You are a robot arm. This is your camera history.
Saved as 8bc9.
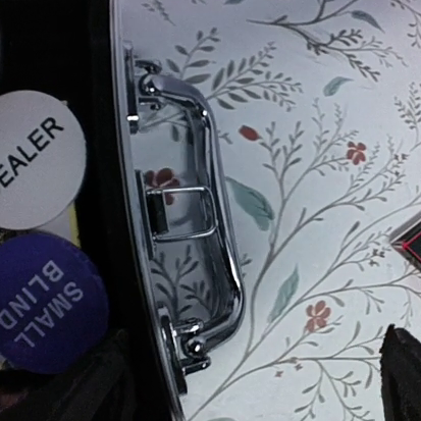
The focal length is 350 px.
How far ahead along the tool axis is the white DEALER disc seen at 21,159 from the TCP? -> ~2.4 cm.
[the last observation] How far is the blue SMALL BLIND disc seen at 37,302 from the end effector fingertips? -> ~6.9 cm.
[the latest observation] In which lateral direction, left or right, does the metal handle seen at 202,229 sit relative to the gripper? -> Left.
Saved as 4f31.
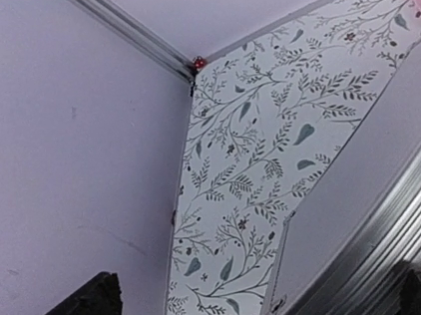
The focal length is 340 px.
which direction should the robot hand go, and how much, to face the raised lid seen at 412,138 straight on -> Right by 4.9 cm, up by 3.8 cm.
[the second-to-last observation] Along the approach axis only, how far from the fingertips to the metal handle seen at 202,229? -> ~5.7 cm.
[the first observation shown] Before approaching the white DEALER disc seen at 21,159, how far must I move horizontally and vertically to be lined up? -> Left by 7.6 cm, up by 5.1 cm.
